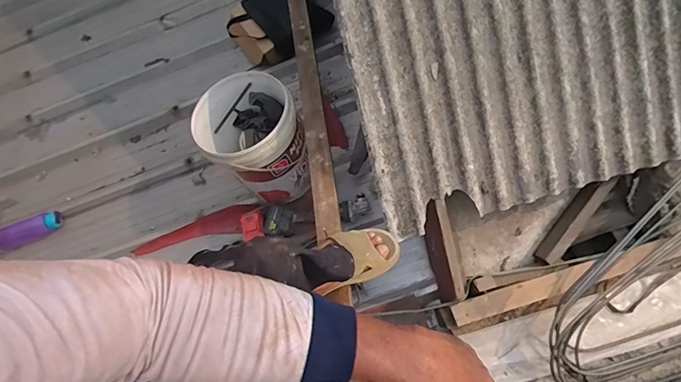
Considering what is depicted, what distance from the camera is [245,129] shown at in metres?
1.378

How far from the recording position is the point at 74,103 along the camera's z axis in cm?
174.1

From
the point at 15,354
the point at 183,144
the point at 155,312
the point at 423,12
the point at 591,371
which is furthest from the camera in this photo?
the point at 183,144

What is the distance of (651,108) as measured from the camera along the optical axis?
1.109 m

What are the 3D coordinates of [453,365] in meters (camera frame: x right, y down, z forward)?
(0.099, 0.153, 0.356)

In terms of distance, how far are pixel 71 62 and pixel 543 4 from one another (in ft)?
6.327

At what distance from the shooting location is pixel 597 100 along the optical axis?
42.71 inches

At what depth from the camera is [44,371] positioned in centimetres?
24.1

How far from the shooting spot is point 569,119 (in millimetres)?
1075

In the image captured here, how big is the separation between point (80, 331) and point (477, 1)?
41.26 inches

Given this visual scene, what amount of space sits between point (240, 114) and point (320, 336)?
1126 mm

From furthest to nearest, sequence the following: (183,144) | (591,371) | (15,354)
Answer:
(183,144)
(591,371)
(15,354)

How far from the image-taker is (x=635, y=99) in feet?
3.614

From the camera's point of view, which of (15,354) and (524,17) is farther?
(524,17)

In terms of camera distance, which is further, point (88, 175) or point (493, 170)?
point (88, 175)

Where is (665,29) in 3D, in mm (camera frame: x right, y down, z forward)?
(871, -434, 1089)

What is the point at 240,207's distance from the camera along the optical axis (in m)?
1.478

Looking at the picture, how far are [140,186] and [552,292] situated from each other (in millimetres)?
1485

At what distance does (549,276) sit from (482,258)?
0.190 m

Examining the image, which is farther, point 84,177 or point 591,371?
point 84,177

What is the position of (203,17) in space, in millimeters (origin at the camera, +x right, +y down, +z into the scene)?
(-626, -791, 1854)

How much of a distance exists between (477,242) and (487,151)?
0.341 meters

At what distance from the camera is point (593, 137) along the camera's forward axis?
1.091m
